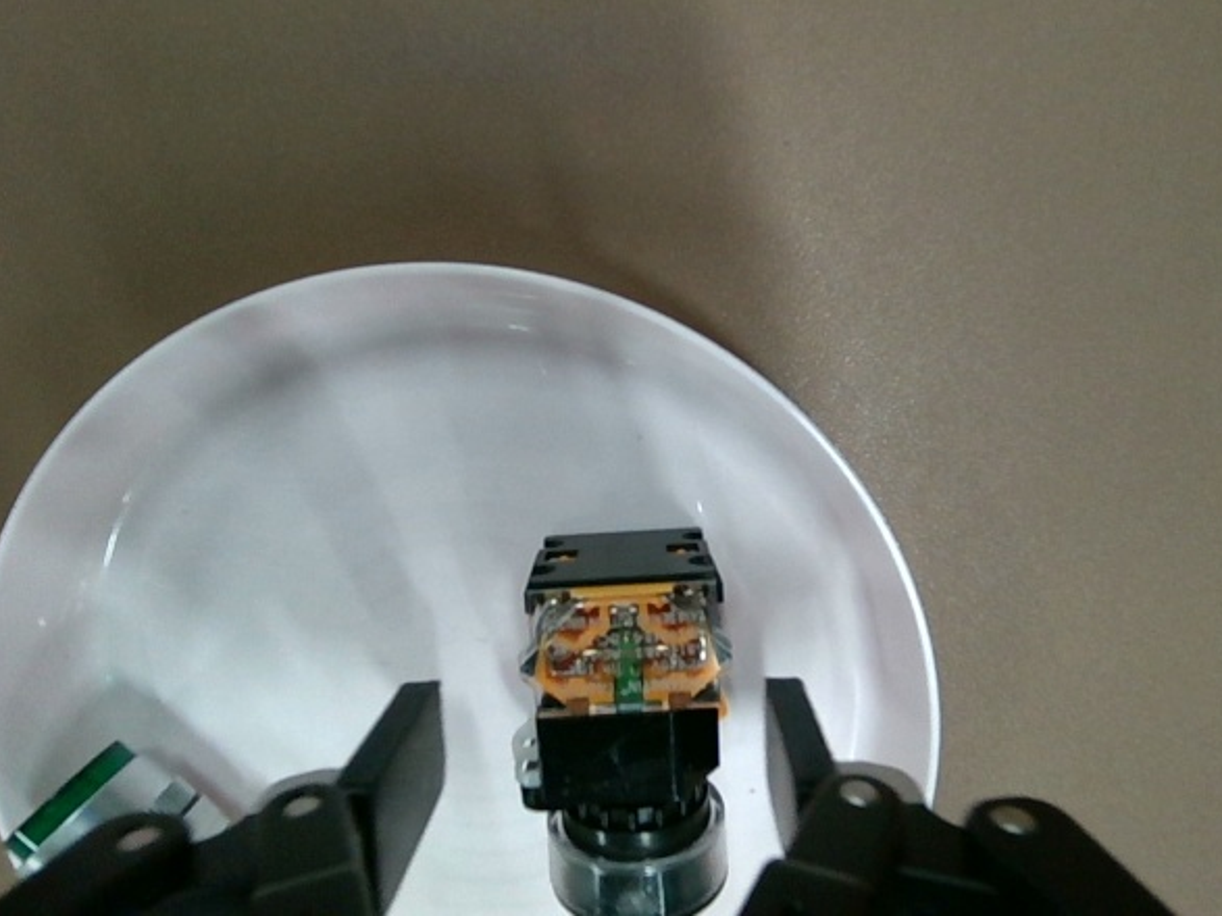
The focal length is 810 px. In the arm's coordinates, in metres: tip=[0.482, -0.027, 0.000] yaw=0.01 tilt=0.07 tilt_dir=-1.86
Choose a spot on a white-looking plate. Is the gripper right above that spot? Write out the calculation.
White-looking plate: pixel (290, 519)
Where the gripper would land: (601, 712)
Gap right in the picture: about -0.064 m
Gap up in the picture: about 0.039 m
Picture right, in the arm's axes = (cos(yaw), sin(yaw)) = (cos(0.01), sin(0.01)) = (1.000, 0.010)
Picture up, in the arm's axes = (-sin(yaw), cos(yaw)) = (-0.010, 1.000)
Move = gap right * picture right + gap up * picture up = -0.064 * (1.000, 0.010) + 0.039 * (-0.010, 1.000) = (-0.064, 0.038) m
New position = tip + move = (0.482, -0.027) + (-0.064, 0.038) = (0.418, 0.011) m
Distance to move = sqrt((-0.064)^2 + 0.038^2) = 0.074 m
Lined up (within 0.02 m)? 0.074 >= 0.02, so no
